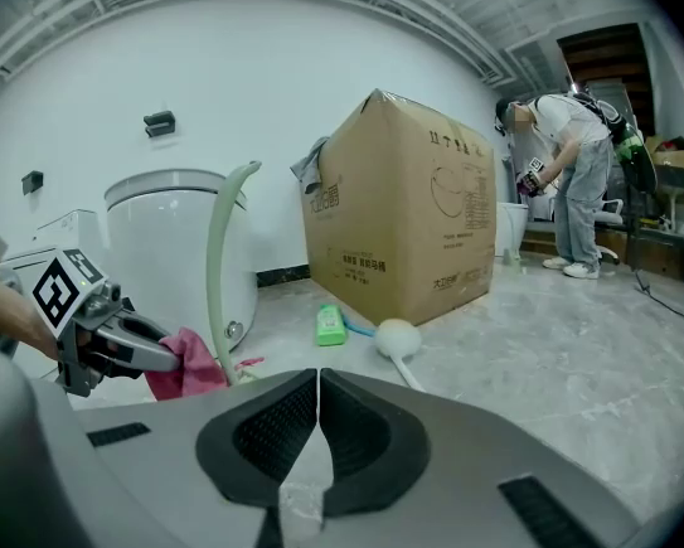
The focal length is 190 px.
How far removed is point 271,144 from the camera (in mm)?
959

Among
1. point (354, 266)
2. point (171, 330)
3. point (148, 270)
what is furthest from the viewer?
point (354, 266)

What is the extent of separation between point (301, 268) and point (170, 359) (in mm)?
1055

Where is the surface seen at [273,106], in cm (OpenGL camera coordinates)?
(-38.9, 104.0, -90.9)

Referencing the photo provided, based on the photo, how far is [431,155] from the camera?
0.43m

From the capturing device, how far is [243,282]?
55.6cm

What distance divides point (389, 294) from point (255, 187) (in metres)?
0.95

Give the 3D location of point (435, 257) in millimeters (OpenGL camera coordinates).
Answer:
(255, 45, -499)

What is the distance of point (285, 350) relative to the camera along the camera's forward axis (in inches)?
18.90

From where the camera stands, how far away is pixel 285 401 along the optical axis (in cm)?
7.3

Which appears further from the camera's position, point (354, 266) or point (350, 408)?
point (354, 266)

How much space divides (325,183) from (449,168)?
0.44 metres

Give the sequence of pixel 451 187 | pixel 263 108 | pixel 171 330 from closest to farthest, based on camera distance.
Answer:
1. pixel 171 330
2. pixel 451 187
3. pixel 263 108

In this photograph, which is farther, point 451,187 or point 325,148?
point 325,148

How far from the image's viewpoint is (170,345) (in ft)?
0.52

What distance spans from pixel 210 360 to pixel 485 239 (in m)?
0.83

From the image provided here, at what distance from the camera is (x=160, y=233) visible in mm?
279

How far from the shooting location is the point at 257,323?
64.6 cm

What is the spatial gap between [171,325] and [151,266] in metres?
0.15

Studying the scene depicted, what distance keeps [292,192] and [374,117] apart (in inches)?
30.43

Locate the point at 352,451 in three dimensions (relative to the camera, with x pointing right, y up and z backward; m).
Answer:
(0.007, -0.085, -0.071)

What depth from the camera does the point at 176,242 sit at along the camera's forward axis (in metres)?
0.31
